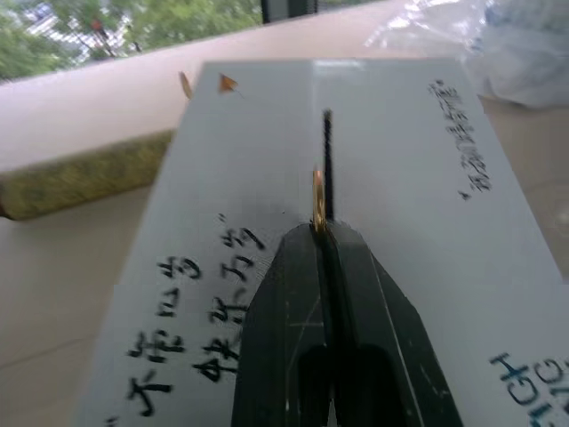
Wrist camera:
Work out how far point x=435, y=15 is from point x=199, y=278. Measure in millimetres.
407 millimeters.
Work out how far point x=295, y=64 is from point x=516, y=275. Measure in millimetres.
119 millimeters.
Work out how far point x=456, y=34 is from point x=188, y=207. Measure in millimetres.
348 millimeters.
